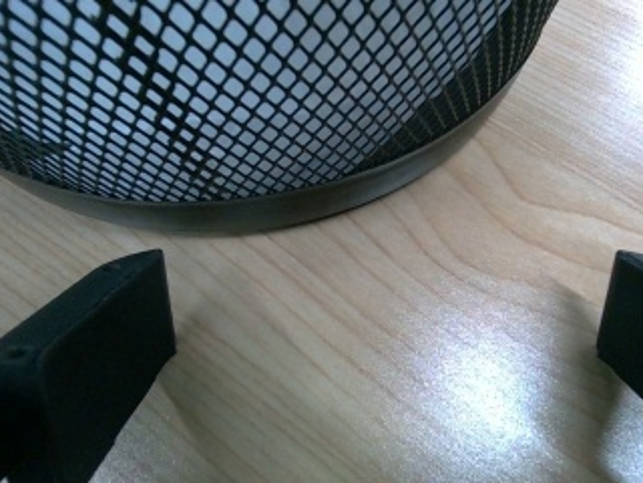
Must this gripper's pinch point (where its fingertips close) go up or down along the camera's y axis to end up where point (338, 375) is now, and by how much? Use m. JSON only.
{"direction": "down", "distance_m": 0.024}

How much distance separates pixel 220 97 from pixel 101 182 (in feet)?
0.12

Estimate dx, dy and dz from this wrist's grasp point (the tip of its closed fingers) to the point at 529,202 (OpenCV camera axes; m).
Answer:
(0.041, -0.017, 0.003)

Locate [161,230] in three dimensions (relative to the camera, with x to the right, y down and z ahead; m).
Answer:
(-0.041, -0.003, 0.115)

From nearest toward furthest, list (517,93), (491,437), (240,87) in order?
(240,87)
(491,437)
(517,93)

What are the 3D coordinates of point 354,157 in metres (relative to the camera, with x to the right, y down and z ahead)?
(0.007, -0.018, 0.093)

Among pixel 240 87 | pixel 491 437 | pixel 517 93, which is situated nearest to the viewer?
pixel 240 87

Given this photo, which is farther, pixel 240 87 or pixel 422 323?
pixel 422 323

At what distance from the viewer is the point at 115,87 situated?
0.226ft

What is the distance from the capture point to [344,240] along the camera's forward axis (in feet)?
0.37

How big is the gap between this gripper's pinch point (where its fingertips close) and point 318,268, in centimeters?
1.6

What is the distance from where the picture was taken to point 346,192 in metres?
0.10

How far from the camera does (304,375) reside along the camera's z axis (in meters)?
0.10

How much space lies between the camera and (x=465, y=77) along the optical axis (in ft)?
0.28

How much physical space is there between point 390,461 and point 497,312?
0.04 meters

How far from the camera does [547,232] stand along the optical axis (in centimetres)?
11.1

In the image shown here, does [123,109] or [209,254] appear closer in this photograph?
[123,109]

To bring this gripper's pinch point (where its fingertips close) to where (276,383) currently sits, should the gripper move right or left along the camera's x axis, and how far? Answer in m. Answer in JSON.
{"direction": "left", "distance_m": 0.025}

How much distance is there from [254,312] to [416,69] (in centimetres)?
6.6

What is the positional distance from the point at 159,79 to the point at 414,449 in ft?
0.28

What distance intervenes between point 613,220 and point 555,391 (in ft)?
0.16

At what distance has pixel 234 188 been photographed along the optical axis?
0.10 meters

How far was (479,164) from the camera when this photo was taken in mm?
120

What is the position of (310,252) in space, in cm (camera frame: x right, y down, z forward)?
(-0.3, 0.3, 11.2)

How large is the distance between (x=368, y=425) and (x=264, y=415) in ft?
0.08

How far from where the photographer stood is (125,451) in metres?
0.10

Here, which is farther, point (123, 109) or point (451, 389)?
point (451, 389)
